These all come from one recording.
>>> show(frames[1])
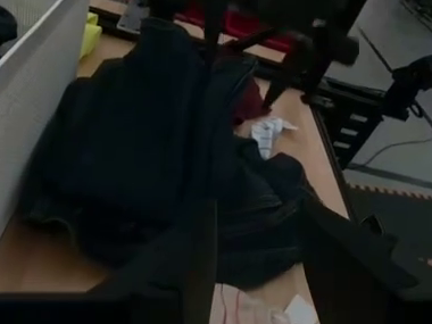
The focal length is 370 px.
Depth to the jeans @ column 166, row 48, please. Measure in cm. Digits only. 48.7
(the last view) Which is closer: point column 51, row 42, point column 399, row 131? point column 51, row 42
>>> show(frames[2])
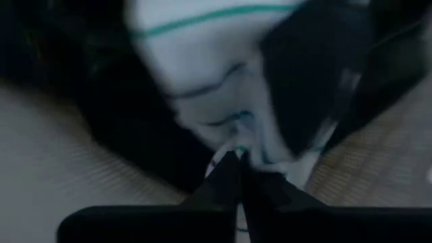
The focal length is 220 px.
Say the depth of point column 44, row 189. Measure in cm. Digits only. 26.1
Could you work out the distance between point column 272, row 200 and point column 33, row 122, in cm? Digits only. 31.9
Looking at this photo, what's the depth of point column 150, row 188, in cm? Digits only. 26.7
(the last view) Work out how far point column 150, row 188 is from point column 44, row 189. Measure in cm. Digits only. 12.7
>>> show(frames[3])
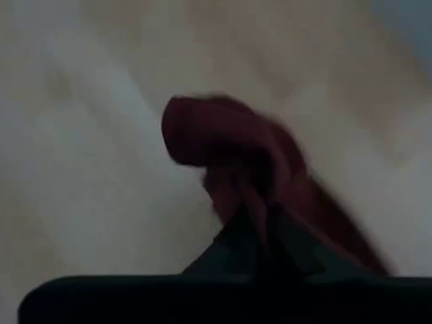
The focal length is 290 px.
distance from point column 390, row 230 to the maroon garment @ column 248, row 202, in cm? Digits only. 17.9
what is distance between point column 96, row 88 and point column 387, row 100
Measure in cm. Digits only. 23.1
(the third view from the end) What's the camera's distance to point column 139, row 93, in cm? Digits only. 46.9
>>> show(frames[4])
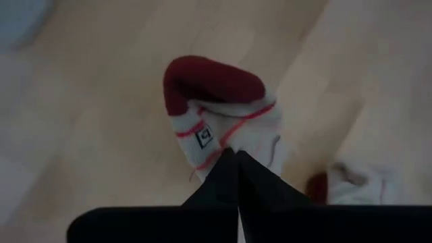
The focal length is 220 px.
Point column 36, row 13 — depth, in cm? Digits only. 16.5
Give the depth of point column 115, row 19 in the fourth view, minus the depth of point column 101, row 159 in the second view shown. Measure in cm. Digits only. -9.2
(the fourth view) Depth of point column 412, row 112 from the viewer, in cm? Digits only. 21.8
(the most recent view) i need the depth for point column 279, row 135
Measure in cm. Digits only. 19.5
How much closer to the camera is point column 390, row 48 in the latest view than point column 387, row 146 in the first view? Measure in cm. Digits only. 223.8
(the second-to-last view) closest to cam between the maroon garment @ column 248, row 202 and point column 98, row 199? maroon garment @ column 248, row 202
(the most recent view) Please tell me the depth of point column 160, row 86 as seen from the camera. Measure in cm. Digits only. 18.1
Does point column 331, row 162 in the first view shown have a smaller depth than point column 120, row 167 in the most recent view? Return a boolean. False
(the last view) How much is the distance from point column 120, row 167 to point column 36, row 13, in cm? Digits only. 13.4
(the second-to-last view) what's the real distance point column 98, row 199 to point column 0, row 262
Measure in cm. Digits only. 8.9
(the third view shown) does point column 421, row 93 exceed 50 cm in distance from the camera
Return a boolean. False
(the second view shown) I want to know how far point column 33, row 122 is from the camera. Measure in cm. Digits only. 26.7
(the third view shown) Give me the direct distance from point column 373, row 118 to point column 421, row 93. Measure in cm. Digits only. 4.5
